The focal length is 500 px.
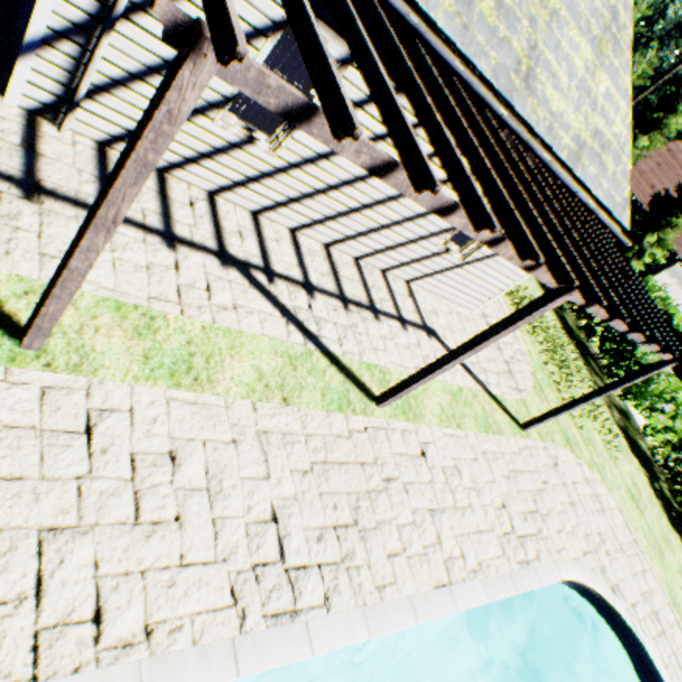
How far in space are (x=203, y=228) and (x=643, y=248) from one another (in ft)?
120

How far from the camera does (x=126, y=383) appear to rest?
462cm

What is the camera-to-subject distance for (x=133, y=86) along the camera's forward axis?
574 cm

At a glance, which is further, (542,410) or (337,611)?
(542,410)

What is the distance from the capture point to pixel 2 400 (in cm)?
373

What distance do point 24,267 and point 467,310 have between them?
990 cm

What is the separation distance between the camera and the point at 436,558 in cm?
654

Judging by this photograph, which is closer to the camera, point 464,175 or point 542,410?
point 464,175

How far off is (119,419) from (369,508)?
326cm

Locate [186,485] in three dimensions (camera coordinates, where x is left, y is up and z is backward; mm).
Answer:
(1460, -1359, -4491)

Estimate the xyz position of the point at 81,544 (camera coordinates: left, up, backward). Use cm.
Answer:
(200, -157, -358)

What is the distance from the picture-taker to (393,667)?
28.3 feet

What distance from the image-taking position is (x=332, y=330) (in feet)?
25.2

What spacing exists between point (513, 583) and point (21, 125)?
28.8ft

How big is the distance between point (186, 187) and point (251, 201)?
3.47 ft

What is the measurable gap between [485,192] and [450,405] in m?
4.86

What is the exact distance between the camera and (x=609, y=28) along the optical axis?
8.91 metres

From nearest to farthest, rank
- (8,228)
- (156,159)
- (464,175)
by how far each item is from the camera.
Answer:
(156,159)
(464,175)
(8,228)

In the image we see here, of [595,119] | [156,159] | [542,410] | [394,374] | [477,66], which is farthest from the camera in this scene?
[542,410]

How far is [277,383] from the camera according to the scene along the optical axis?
20.2 ft

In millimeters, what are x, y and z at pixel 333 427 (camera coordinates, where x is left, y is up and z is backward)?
(108, -1147, -6478)

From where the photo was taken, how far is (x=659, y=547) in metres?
13.1
